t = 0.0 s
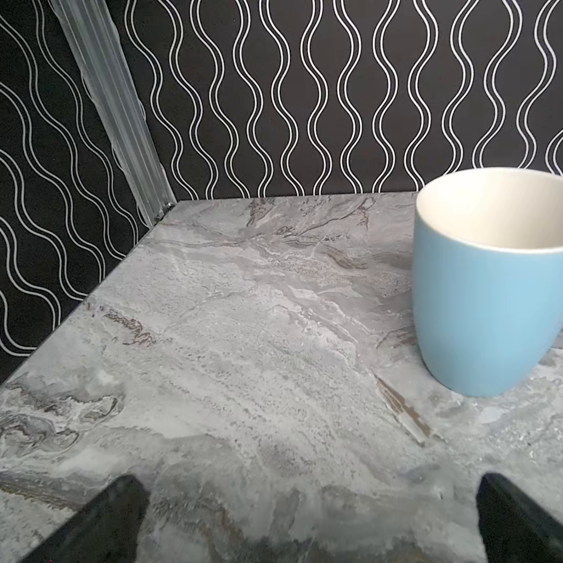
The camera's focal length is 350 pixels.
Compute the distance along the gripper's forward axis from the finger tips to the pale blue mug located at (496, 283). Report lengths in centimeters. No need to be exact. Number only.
7
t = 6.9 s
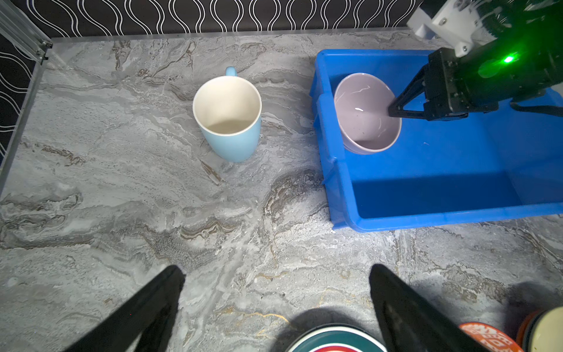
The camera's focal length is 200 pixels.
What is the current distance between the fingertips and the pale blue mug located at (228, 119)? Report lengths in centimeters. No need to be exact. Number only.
26
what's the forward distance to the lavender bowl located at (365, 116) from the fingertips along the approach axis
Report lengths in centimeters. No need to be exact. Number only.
27
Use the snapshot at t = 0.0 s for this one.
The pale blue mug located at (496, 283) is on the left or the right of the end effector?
right
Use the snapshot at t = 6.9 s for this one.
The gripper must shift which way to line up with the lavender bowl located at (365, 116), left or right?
right
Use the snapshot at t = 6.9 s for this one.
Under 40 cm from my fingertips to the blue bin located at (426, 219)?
yep
